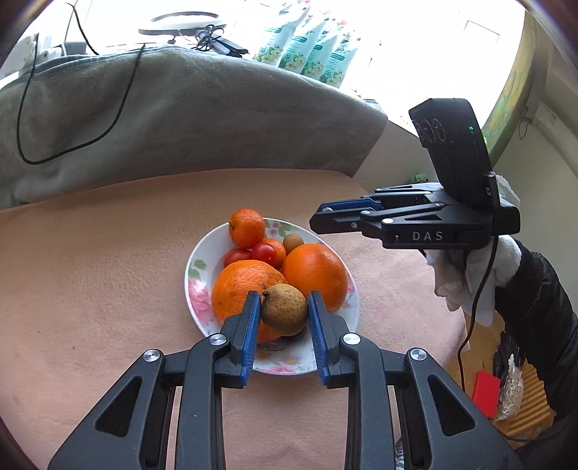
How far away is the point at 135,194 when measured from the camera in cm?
24.7

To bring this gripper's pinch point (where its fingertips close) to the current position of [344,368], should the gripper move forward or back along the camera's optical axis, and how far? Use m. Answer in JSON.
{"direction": "back", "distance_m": 0.062}

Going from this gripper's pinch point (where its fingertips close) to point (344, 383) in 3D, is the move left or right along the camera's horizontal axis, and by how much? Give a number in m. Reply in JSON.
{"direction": "right", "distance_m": 0.022}

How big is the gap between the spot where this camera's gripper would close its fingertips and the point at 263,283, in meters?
0.04

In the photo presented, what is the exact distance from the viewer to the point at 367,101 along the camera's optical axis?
399 mm

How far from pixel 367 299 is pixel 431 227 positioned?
0.577 ft

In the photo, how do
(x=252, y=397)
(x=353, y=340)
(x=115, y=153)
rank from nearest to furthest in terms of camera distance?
1. (x=353, y=340)
2. (x=252, y=397)
3. (x=115, y=153)

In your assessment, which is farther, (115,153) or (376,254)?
(376,254)

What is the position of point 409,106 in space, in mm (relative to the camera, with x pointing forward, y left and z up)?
(1476, -1100, 1174)

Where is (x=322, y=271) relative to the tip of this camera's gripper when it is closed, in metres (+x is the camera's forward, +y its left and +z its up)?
(0.065, -0.034, 0.006)

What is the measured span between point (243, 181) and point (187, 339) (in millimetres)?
251

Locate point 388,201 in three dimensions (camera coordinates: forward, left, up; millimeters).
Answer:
(192, -98, 36)

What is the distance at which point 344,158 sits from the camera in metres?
0.46

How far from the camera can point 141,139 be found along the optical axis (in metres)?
0.20

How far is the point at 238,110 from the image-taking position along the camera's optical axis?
258 millimetres

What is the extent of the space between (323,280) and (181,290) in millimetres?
138

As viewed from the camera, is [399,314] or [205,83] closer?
[205,83]

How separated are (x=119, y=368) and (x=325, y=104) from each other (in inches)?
17.56

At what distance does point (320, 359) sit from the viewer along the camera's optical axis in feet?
0.25

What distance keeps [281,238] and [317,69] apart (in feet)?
1.49

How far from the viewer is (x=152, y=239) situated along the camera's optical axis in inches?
8.76

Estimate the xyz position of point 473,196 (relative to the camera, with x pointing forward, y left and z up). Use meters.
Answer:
(0.110, -0.131, 0.029)

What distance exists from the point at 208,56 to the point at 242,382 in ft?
1.04

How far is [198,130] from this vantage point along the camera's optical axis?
0.25 metres

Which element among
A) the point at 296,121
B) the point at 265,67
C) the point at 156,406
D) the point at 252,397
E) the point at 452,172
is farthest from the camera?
the point at 296,121

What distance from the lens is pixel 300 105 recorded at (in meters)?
0.30

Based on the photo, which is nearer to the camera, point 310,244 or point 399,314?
point 310,244
